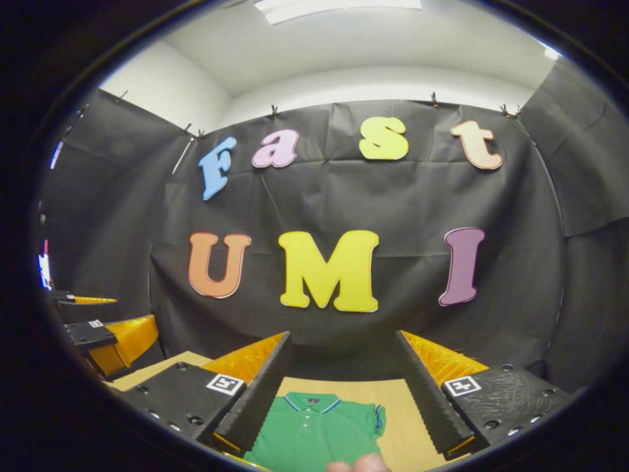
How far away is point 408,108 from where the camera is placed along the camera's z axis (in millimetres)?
925

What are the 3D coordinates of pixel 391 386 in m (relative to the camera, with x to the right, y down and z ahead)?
(0.255, 0.627, 0.539)

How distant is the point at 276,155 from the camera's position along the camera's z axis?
0.949m

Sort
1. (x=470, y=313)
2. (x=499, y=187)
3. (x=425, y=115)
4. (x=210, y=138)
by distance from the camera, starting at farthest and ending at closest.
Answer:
1. (x=210, y=138)
2. (x=425, y=115)
3. (x=499, y=187)
4. (x=470, y=313)

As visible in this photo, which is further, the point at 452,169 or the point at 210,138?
the point at 210,138

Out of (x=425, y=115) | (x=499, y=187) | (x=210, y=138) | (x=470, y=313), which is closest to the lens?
(x=470, y=313)

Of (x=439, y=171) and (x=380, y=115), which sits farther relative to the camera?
(x=380, y=115)

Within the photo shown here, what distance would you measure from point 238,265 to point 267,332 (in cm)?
31.2

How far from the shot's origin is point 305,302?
702 mm

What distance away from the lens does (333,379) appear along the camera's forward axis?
2.030 feet

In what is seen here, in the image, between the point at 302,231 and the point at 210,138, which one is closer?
the point at 302,231

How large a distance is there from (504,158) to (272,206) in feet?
3.743

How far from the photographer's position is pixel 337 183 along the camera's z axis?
0.811 meters

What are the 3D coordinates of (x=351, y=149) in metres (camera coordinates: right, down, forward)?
(0.154, -0.445, 0.862)

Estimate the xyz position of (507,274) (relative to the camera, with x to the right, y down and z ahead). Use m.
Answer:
(0.714, 0.161, 0.524)

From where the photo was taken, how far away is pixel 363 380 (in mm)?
596

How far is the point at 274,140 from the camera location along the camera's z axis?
101.2cm

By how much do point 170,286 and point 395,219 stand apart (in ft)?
3.448

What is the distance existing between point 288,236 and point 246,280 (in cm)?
25.4

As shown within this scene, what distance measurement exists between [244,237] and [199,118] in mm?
3044

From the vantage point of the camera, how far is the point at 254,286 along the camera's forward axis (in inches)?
29.81

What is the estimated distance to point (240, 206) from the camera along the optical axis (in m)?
0.889

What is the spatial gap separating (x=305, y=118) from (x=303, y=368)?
1394 mm
